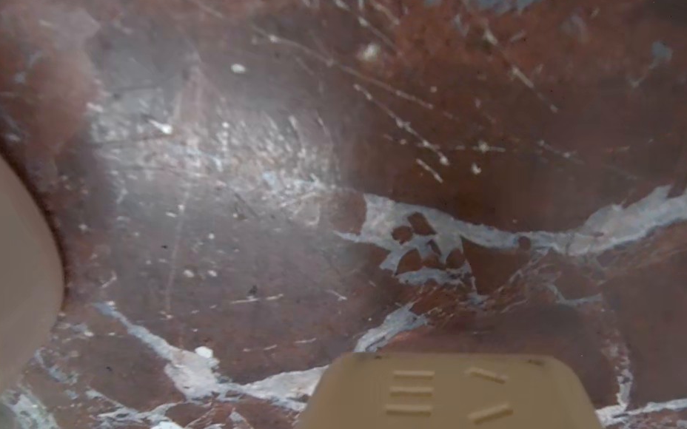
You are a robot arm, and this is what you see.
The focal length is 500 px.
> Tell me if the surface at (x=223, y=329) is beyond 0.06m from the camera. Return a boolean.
true
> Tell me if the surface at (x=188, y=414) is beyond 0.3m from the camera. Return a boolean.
false
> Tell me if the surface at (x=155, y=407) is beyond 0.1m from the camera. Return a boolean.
true
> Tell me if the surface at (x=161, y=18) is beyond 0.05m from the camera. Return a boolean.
true
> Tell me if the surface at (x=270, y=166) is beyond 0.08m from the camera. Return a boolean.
true
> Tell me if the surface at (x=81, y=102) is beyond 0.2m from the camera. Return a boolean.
false
